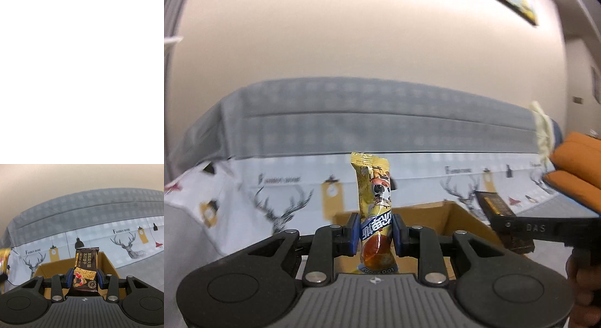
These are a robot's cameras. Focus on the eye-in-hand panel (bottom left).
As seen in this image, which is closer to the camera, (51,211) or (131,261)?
(131,261)

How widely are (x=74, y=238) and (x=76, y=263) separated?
444 millimetres

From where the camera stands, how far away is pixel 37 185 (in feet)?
2.070

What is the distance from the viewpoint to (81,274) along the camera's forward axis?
130mm

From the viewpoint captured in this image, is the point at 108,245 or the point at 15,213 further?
the point at 15,213

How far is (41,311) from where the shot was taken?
4.1 cm

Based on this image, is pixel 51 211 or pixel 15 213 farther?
pixel 15 213

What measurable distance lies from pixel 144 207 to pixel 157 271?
51.5cm

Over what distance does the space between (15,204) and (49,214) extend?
18.22 inches

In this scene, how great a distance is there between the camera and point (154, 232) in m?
0.559

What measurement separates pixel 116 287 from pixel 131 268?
1.375ft

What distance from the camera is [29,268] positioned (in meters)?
0.546

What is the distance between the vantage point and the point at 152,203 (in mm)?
567

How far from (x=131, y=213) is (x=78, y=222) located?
39.0 centimetres

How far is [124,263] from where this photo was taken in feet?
1.538

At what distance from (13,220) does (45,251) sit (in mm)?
387

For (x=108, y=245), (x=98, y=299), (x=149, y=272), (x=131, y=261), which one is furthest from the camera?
(x=108, y=245)

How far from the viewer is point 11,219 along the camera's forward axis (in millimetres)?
709

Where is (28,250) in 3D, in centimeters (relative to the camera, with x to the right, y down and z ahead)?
(-38.2, 3.3, 58.5)

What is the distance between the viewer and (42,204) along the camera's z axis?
57.3 cm

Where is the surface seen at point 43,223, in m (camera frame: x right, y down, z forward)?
(-0.258, -0.152, 0.586)

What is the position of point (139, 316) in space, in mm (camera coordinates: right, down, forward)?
(31, 38, 33)

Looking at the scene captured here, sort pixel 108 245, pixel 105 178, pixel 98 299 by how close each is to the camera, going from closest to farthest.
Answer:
1. pixel 98 299
2. pixel 108 245
3. pixel 105 178
